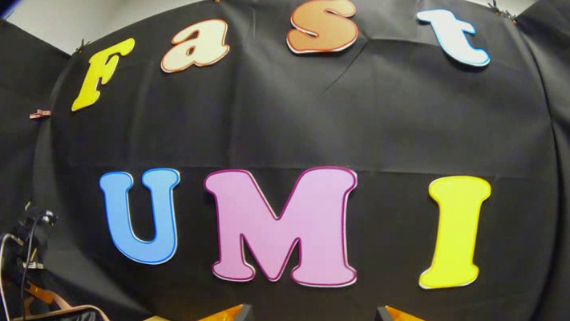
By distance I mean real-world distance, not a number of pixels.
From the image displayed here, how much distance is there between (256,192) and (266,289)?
273 mm

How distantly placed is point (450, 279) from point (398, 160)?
355 millimetres

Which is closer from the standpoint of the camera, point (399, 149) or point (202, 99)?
point (399, 149)

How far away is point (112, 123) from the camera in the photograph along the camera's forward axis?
2.308 feet

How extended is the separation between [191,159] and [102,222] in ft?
1.457

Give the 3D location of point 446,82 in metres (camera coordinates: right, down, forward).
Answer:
(0.390, -0.239, 0.518)

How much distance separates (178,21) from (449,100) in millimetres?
905

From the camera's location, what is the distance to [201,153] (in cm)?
61.9

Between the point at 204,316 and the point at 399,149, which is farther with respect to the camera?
the point at 204,316

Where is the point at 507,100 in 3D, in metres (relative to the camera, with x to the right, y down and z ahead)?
(0.576, -0.214, 0.473)

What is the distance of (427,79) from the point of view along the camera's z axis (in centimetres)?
53.1

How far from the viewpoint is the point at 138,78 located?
0.714 m

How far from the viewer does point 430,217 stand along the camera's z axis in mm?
484

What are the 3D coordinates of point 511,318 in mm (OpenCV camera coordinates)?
(655, 498, 375)

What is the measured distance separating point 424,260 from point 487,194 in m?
0.236

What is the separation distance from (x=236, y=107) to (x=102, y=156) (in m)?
0.506

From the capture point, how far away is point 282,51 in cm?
63.0

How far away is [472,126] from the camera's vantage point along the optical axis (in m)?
0.489

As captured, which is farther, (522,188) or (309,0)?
(309,0)

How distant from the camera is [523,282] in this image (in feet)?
1.264

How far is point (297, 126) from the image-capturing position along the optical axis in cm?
57.8
